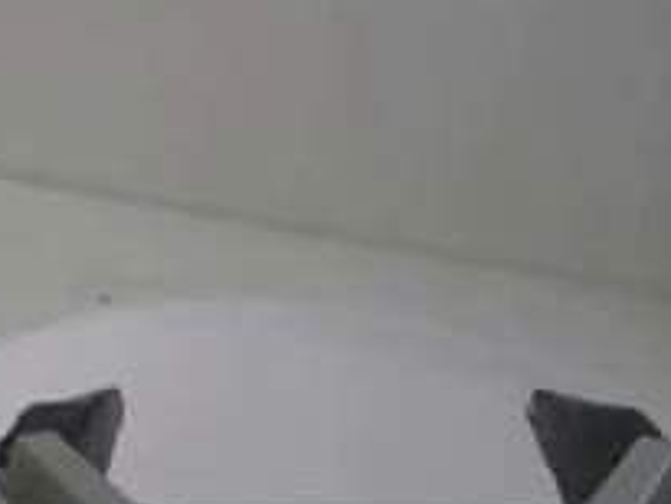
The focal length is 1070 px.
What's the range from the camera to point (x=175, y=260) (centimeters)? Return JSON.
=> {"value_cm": 57.1}
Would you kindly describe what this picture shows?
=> A wrist-camera view shows two dark gripper fingertips at the lower corners over a smooth white surface with a curved edge, with a plain pale surface behind it.
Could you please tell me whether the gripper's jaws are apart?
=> Yes, they are apart.
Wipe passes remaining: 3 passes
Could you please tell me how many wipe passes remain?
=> 3 passes
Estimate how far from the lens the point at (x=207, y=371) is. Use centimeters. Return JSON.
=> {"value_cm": 42.4}
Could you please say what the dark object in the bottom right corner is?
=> It is one of the gripper's fingers.
